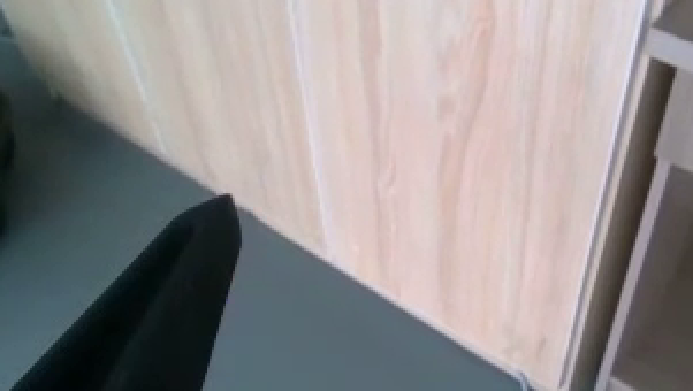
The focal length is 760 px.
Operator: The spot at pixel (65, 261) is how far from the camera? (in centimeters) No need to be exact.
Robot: It's 121 centimeters away.
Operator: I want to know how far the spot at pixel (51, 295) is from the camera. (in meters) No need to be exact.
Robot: Maybe 1.17 meters.
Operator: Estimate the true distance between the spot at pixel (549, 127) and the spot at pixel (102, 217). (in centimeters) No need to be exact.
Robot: It comes to 81 centimeters.
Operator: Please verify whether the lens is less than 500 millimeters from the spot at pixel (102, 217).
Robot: No
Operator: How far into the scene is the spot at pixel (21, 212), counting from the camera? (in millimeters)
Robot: Around 1289 millimeters.
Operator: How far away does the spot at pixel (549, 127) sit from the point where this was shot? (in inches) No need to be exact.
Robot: I'd say 27 inches.
